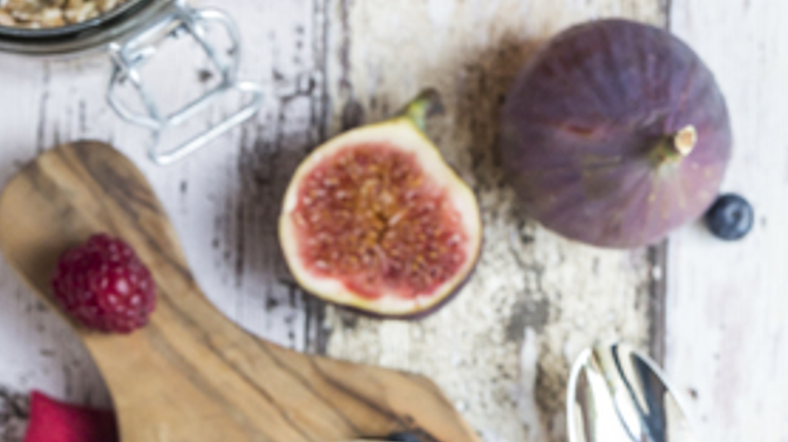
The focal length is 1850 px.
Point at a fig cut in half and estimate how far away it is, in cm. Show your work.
Pixel: (381, 219)
Opposite edges: (381, 123), (384, 315)
Span in pixels = sqrt((384 - 381)^2 + (315 - 123)^2) = 192 px
True span: about 4.6 cm
Depth = focal length * true span / span in pixels = 1850 * 4.6 / 192 = 44.3 cm
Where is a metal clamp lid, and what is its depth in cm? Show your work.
Pixel: (182, 114)
Opposite edges: (151, 157), (225, 12)
Span in pixels = sqrt((225 - 151)^2 + (157 - 12)^2) = 163 px
True span: about 3.7 cm
Depth = focal length * true span / span in pixels = 1850 * 3.7 / 163 = 42.0 cm
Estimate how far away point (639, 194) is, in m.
0.421
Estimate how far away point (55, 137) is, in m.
0.451
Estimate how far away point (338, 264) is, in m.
0.439
